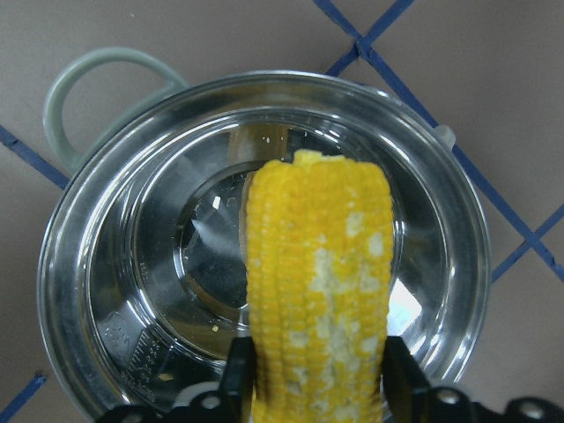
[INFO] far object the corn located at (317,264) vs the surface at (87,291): the surface at (87,291)
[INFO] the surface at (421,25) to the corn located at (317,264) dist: 10.4 inches
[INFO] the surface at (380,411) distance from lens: 5.9 inches
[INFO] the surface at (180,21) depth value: 11.8 inches
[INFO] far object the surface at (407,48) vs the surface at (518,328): the surface at (518,328)
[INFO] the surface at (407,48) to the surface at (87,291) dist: 11.2 inches
